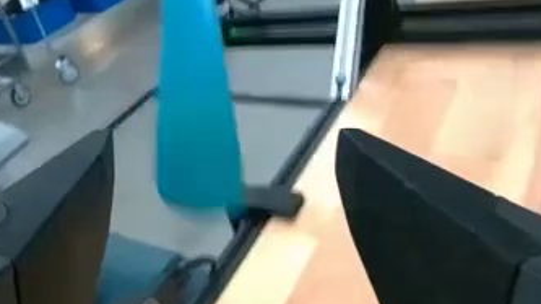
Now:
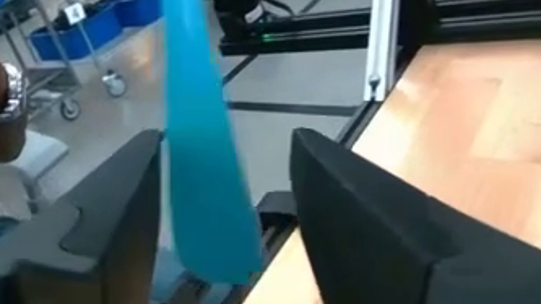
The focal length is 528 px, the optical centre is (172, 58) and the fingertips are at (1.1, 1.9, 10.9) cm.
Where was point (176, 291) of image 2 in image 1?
[160, 285]
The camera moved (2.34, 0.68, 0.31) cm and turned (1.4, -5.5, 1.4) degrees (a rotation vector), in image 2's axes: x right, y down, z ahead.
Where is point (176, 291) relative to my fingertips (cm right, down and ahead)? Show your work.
Same point in image 1: (160, 285)
Lens distortion: small
Without the rotation = (160, 285) rotated by (-1.4, 5.5, -1.4) degrees = (217, 301)
Shift in x = 217 - 176 = 41 px
Pixels from centre = 217 - 172 = 45 px
Depth = (focal length * move right - pixels from centre * move ahead) / shift = (528 * 2.34 - 45 * 0.31) / 41 = (1235.52 - 13.95) / 41 = 1221.57 / 41 = 29.8 cm
Right of the camera = (x - centre x) * depth / focal length = (176 - 172) * 29.8 / 528 = 0.2 cm
Down from the camera = (y - centre y) * depth / focal length = (291 - 58) * 29.8 / 528 = 13.2 cm
Offset = (right, down, depth) - fingertips = (0.2, 13.2, 29.8) - (1.1, 1.9, 10.9) = (-0.9, 11.3, 18.9) cm
Is that point where the fingertips would close? no
